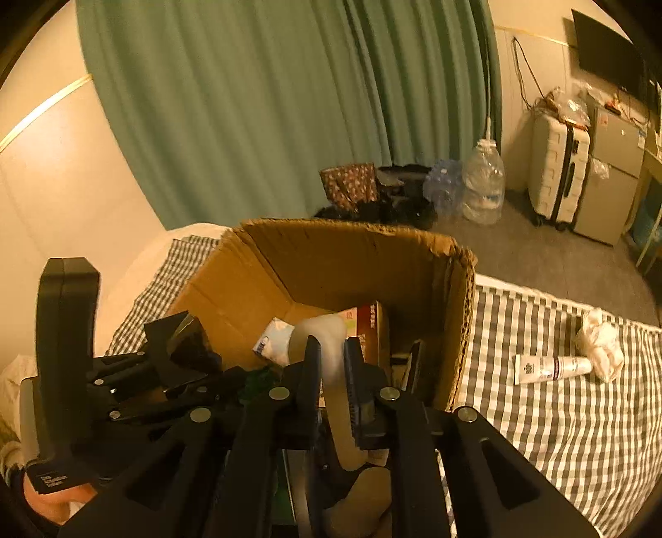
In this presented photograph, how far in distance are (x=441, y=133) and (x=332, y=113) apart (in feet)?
2.44

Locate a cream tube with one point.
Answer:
(550,368)

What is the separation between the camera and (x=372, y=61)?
1189 millimetres

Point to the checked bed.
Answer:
(559, 414)

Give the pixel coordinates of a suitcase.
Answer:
(559, 166)

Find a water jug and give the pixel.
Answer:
(484, 186)

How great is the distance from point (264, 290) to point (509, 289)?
0.963 feet

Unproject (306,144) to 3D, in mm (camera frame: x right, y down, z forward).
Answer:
(-113, -622, 1092)

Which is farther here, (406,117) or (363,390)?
(406,117)

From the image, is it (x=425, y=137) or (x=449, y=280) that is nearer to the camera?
(x=449, y=280)

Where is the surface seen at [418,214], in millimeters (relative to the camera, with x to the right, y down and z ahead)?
(462, -320, 1259)

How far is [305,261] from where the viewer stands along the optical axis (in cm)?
24.3

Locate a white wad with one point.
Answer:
(600,348)

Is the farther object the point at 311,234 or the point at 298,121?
the point at 298,121

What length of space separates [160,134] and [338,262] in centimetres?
71.3

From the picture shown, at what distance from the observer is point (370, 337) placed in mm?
215

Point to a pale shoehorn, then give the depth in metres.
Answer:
[327,352], 0.111 metres

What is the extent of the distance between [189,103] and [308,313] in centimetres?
74.9

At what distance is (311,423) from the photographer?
2.59 inches

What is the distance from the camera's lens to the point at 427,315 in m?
0.21

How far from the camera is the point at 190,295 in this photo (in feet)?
0.68

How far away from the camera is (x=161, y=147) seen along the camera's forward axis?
1.830 feet

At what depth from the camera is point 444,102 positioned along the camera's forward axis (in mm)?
1211
